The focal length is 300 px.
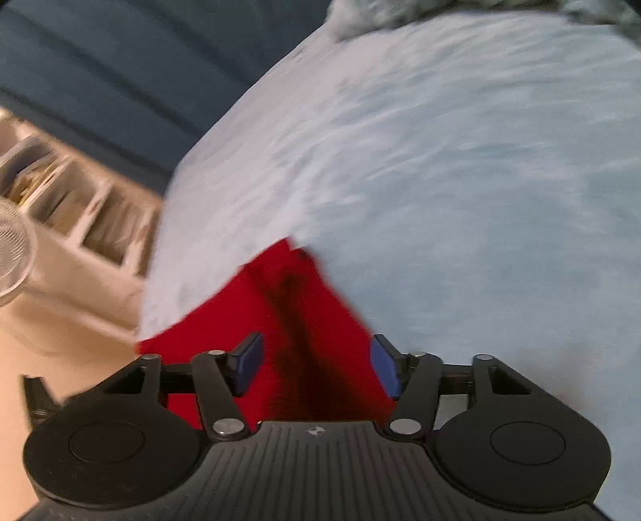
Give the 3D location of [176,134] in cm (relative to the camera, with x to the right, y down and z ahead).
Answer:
(-61.5, -59.4, 102.8)

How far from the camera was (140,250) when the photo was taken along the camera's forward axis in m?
0.977

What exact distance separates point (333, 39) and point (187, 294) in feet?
2.421

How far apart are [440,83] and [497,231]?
222 millimetres

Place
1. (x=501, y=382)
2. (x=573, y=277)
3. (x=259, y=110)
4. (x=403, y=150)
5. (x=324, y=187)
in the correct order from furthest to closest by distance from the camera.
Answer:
(x=259, y=110) > (x=324, y=187) > (x=403, y=150) > (x=573, y=277) > (x=501, y=382)

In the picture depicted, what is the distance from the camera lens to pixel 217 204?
0.576m

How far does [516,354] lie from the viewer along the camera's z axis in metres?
0.152

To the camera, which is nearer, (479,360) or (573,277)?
(479,360)

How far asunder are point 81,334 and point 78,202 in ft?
1.795

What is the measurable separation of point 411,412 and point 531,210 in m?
0.189

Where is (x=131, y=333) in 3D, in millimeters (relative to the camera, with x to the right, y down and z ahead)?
(-640, 186, 826)

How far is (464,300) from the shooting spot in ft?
0.624

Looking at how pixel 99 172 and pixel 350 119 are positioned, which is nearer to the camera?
pixel 350 119

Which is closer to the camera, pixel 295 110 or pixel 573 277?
pixel 573 277

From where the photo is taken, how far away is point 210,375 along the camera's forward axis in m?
0.081

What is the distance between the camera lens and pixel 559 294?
14.4 cm

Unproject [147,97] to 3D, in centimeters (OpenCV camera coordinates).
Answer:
(-70.2, -71.4, 86.9)

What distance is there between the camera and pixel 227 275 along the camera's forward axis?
41.5 cm

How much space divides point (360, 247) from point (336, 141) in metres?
0.184

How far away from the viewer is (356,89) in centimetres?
39.9

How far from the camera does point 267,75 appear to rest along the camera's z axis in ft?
2.852

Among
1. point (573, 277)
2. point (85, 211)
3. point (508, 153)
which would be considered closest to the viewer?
point (573, 277)

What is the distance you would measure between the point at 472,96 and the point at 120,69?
124.1 cm
